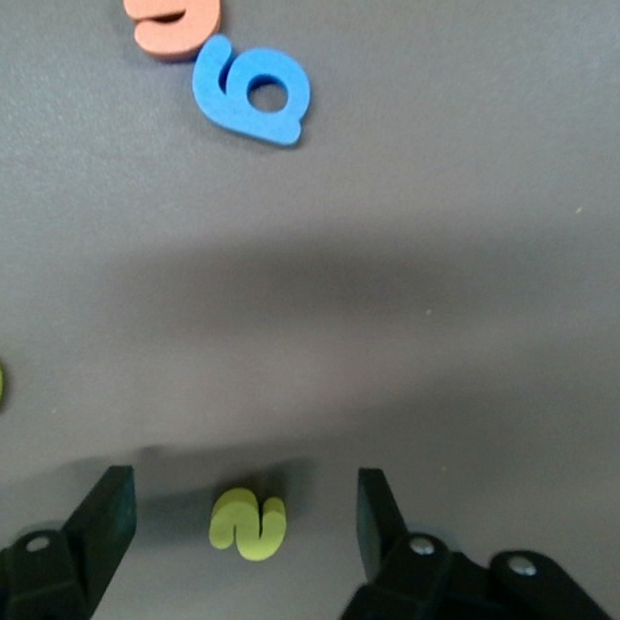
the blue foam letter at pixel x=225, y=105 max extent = 1.3 inches
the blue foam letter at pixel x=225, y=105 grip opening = 0.9 inches
